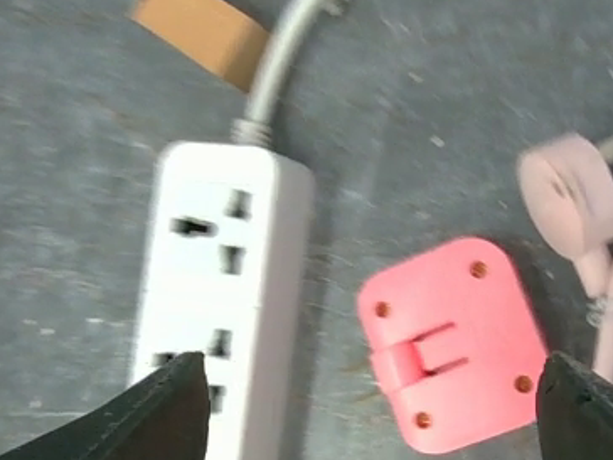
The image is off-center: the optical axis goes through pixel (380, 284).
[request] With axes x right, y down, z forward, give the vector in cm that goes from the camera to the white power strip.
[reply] (-5.8, 1.8, 25.8)
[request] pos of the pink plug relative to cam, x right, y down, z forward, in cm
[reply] (2.3, 2.0, 24.2)
